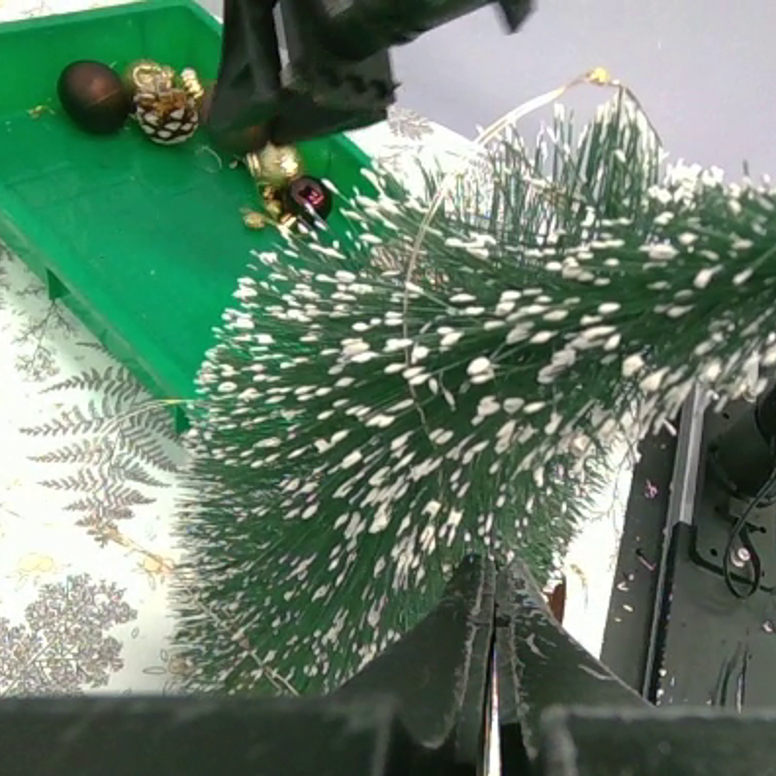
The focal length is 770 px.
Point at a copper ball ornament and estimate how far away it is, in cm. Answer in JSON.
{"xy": [93, 93], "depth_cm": 54.4}
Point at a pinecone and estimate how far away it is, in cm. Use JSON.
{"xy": [167, 116], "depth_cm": 57.0}
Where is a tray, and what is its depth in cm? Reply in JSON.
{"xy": [132, 230], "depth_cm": 53.6}
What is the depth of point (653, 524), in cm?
58.0
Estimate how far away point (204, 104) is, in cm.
60.4
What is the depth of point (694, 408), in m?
0.645
